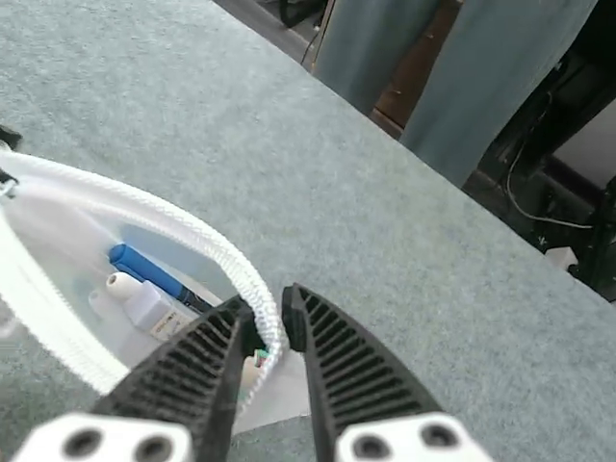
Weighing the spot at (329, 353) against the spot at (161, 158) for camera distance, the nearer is the spot at (329, 353).
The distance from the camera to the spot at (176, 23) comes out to 58.1 cm.
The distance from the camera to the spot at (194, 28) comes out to 58.5 cm.
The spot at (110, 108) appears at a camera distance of 48.5 cm.
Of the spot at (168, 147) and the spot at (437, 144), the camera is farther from the spot at (437, 144).
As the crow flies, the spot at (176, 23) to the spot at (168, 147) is 21.4 cm.
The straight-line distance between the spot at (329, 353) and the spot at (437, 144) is 96.1 cm.
